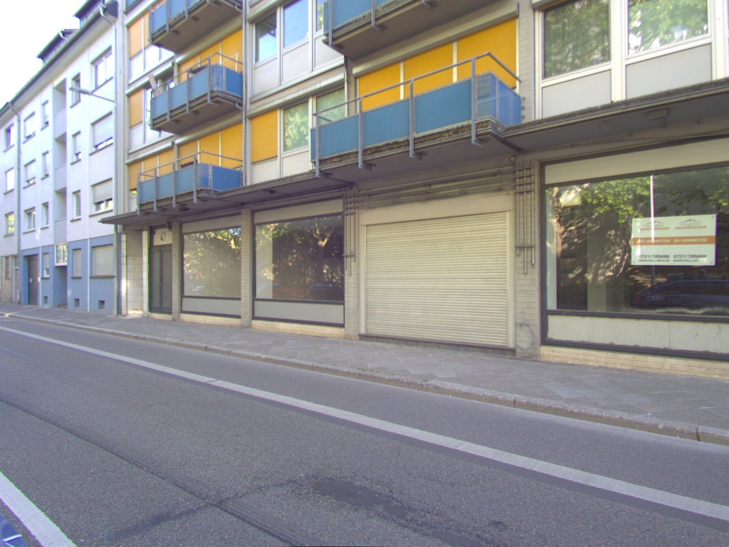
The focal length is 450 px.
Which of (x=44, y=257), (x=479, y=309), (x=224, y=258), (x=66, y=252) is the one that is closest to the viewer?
(x=479, y=309)

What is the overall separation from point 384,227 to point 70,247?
1922cm

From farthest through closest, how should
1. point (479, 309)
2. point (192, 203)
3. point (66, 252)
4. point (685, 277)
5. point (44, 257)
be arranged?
point (44, 257), point (66, 252), point (685, 277), point (192, 203), point (479, 309)

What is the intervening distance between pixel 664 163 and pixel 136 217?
14942 millimetres

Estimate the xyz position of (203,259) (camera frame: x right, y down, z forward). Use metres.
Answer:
(-5.83, -0.49, 16.12)

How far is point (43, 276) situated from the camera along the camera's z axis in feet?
81.6

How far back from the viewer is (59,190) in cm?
2325

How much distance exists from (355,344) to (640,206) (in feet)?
29.3

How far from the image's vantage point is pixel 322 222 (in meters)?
12.4

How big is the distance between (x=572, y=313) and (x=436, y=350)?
2.57 meters

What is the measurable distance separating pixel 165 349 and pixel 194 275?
567cm

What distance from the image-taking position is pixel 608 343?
7.43 meters

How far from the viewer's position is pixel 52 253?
2372 centimetres

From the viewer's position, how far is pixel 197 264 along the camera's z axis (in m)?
16.0

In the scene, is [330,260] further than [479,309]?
Yes

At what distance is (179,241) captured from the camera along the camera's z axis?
15.4 metres

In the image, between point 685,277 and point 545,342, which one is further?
point 685,277

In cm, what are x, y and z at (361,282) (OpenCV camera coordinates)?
(-7, 21, 1047)

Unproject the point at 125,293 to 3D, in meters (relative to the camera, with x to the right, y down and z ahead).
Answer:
(-9.70, 0.81, 17.85)

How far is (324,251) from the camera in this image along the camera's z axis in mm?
21240

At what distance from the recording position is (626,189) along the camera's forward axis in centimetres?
841

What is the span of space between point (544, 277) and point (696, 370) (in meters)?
2.41

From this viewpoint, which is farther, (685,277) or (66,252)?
(66,252)
